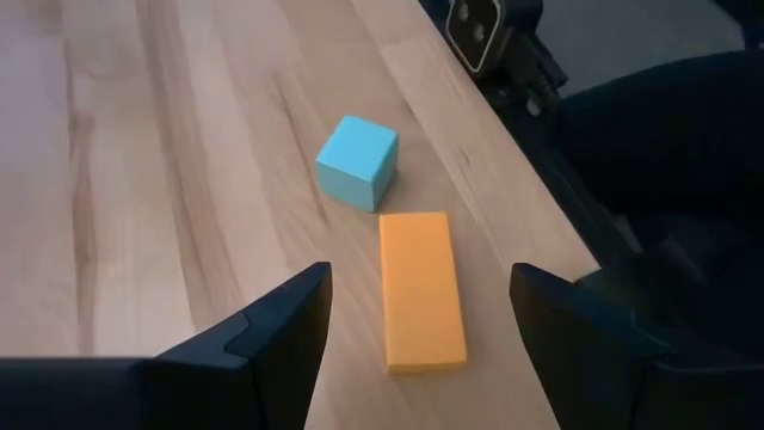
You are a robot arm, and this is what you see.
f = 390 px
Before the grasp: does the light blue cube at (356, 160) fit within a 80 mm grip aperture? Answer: yes
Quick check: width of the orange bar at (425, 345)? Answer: It measures about 2.8 cm.
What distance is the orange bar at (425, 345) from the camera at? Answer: 13.8 cm, roughly.
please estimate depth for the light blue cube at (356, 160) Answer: 17.4 cm or so.
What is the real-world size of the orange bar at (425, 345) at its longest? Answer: Somewhere around 6.1 cm.
